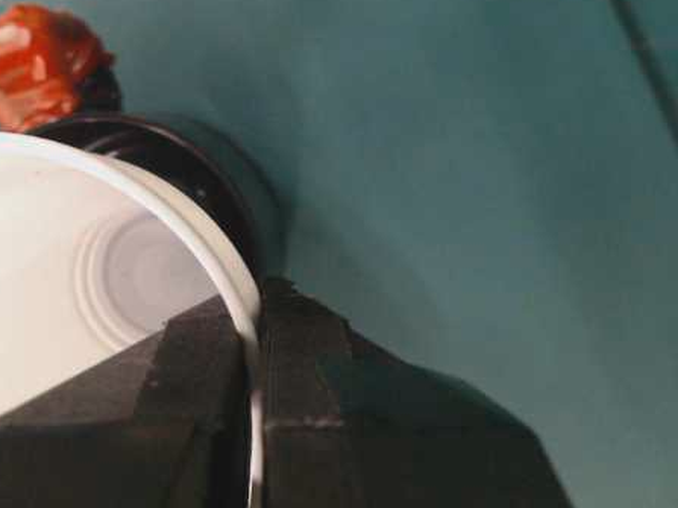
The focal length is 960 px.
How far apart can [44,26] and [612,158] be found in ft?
0.497

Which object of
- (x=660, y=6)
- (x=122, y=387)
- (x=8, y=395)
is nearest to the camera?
(x=122, y=387)

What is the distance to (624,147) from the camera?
0.863ft

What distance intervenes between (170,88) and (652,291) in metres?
0.146

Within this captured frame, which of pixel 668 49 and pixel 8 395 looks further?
pixel 668 49

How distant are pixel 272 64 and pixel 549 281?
0.098 meters

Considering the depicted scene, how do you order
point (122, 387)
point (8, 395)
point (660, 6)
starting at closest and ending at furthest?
point (122, 387) → point (8, 395) → point (660, 6)

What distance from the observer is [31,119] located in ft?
0.702

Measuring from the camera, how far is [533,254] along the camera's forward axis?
268 mm

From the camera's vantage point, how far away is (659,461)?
0.275m

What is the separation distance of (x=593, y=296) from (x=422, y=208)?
0.178 ft

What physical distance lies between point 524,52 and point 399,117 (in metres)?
0.038

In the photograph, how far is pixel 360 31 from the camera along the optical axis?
26.2 cm

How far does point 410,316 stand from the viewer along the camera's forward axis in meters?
0.272

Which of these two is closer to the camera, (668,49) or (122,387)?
(122,387)

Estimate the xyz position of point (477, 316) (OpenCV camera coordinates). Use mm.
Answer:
(39, 18, 271)

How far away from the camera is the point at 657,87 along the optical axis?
0.855 ft

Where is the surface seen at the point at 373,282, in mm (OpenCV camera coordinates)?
(10, 8, 271)

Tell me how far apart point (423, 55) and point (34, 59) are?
0.105 m

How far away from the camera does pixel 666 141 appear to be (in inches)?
10.33

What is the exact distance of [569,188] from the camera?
0.870 ft

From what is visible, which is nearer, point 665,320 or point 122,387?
point 122,387

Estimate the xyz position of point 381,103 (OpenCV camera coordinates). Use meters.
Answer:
(0.012, -0.041, 0.264)
